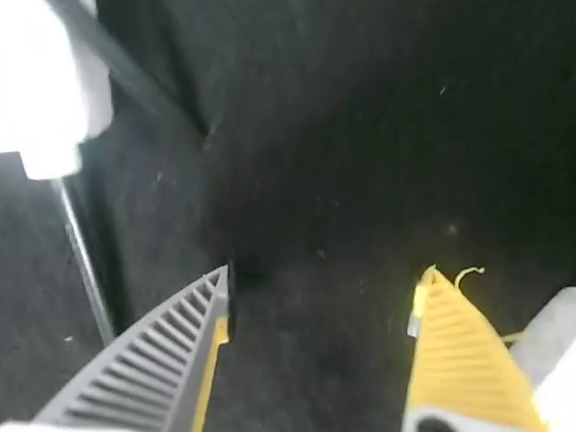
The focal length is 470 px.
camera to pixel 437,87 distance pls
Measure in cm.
Roughly 10 cm.
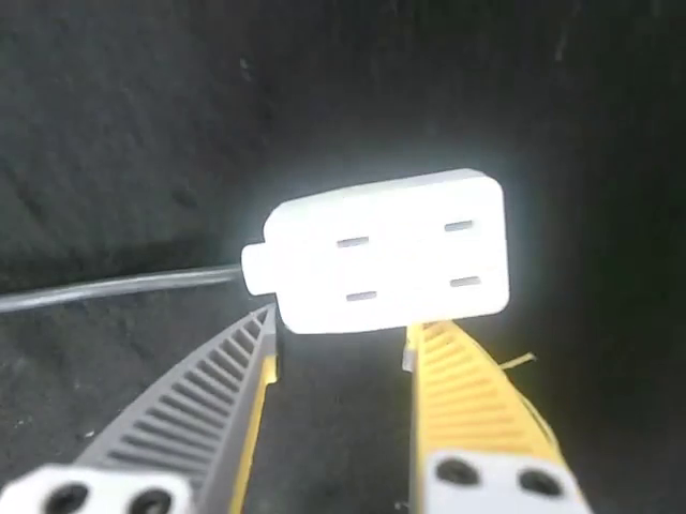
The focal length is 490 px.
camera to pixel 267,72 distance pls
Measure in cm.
Roughly 11 cm.
